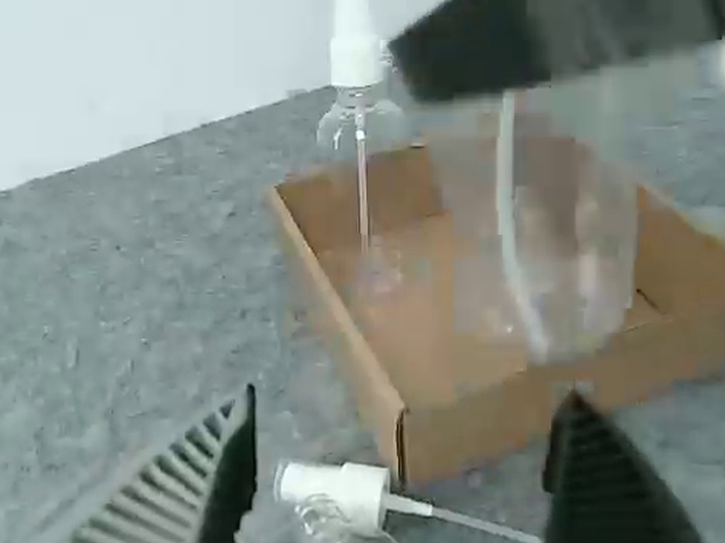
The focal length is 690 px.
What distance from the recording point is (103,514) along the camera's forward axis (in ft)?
0.288

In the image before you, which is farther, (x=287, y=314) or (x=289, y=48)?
(x=289, y=48)

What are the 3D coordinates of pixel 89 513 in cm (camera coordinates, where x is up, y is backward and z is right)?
(-3.2, -8.8, -3.6)

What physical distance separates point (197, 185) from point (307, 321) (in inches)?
4.94

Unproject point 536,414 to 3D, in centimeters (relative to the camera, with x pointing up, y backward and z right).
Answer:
(-5.0, -24.4, 6.1)

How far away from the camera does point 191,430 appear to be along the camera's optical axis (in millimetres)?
108

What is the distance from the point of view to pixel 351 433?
26.1cm

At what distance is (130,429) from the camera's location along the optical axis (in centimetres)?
27.2

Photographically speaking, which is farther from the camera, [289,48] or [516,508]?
[289,48]

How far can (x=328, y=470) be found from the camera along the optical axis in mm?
241

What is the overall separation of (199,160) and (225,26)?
10.4cm

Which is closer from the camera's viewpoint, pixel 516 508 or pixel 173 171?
pixel 516 508

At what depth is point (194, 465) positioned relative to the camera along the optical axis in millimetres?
99

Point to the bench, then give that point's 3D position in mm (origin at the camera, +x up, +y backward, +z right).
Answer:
[133,299], at (-13, -322, -109)

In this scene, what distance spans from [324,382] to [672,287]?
0.482ft

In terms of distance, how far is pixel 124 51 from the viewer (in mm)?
422

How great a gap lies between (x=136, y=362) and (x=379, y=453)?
11.7 centimetres

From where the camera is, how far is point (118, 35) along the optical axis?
0.415 metres
